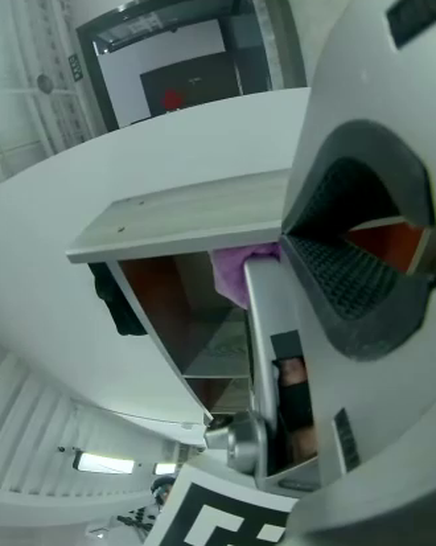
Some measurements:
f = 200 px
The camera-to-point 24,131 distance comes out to 969 millimetres.
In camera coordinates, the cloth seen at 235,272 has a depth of 146 millimetres.
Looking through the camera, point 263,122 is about 187 millimetres away.
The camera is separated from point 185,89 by 2301 millimetres.
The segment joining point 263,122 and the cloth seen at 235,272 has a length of 178 millimetres.
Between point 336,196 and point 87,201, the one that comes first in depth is point 336,196.
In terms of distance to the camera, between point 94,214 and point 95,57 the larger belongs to point 95,57.
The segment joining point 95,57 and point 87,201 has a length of 3556 millimetres.
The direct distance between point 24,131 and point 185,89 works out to 2511 millimetres.
